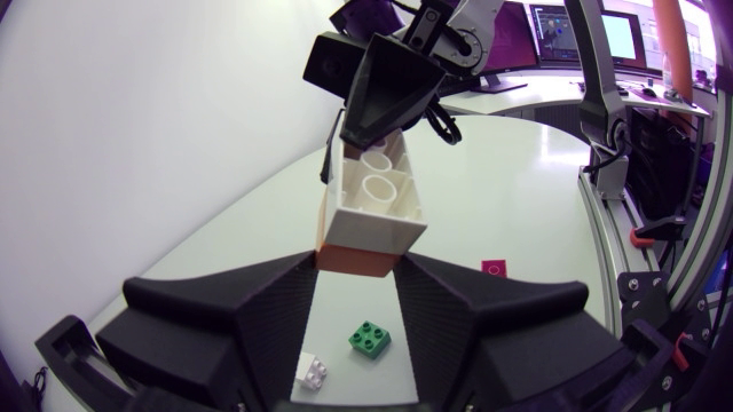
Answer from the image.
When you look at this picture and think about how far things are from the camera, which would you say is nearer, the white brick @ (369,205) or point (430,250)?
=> The white brick @ (369,205)
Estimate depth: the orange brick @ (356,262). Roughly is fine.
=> 10cm
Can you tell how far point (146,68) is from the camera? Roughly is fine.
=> 48cm
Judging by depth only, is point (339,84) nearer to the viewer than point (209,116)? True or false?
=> True
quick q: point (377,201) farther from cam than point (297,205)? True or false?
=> False
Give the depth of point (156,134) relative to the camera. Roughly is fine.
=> 54cm
